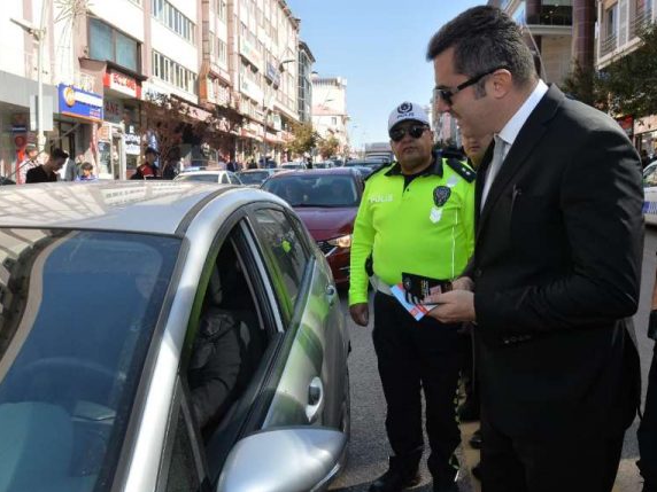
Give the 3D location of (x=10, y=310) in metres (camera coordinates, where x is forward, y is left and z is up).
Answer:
(1.94, 0.89, -0.18)

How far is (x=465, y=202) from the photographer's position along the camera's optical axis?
3249mm

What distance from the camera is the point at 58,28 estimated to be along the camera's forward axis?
25.1 m

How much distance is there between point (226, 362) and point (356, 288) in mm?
1407

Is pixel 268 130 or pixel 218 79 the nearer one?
pixel 218 79

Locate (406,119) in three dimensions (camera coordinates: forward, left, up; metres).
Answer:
(3.45, -0.39, 0.63)

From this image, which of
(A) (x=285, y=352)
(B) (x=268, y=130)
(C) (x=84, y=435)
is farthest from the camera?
(B) (x=268, y=130)

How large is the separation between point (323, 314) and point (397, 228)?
1.80 ft

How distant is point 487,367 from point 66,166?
12.4 metres

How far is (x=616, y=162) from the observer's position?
1.78 metres

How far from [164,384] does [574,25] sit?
167ft

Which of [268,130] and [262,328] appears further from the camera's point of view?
[268,130]

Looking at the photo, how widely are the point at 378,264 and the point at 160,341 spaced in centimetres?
189

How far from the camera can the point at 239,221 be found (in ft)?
8.36

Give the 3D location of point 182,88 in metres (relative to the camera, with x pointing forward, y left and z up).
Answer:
(40.14, 8.48, 9.12)

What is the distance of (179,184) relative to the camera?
3.03 meters

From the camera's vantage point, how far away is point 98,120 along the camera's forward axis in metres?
28.0

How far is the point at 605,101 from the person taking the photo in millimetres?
30598

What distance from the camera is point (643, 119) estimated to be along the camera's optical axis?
33.1 meters

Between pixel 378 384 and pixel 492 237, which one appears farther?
pixel 378 384

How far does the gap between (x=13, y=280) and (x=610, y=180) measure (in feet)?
5.50

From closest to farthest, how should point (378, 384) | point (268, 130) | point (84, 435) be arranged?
point (84, 435) < point (378, 384) < point (268, 130)

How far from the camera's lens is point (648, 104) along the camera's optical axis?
983 inches
